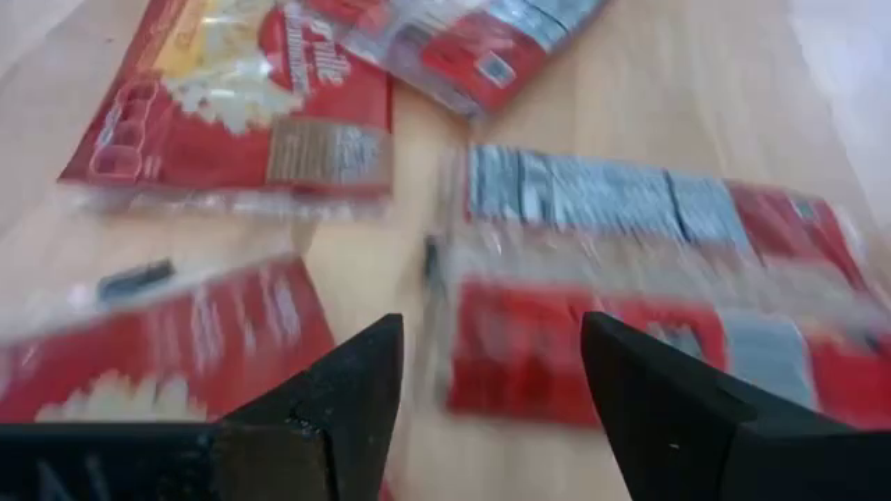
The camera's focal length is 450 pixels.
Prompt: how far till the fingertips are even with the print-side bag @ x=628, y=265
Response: ~4.5 cm

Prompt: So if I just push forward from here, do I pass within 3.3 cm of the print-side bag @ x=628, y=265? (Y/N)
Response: N

